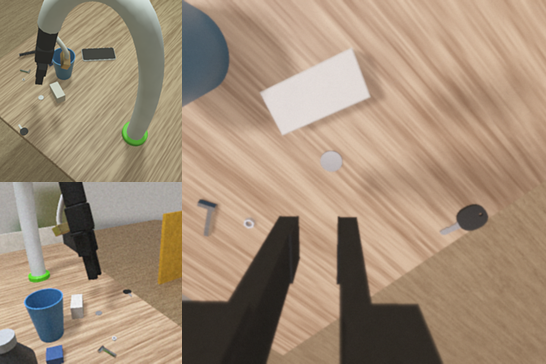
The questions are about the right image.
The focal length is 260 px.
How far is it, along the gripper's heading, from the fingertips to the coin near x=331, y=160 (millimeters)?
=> 112 mm
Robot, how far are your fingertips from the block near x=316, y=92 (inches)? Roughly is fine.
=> 4 in
